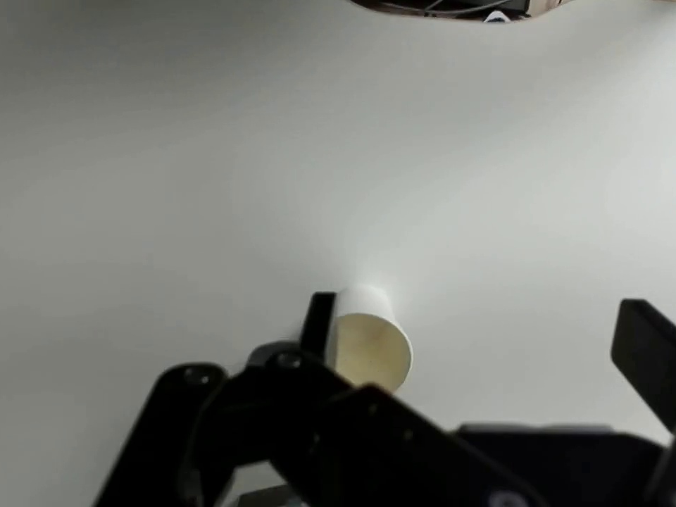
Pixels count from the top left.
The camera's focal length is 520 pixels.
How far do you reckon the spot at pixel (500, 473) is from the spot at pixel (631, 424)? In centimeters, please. 59
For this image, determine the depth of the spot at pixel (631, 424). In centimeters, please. 56
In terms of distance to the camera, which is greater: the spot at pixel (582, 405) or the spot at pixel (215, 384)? spot at pixel (582, 405)
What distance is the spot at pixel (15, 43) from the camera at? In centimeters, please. 48
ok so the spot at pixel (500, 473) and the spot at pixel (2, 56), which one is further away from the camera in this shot spot at pixel (2, 56)
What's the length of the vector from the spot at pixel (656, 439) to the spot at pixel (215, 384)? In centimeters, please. 62
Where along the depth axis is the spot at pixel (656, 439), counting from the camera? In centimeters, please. 56
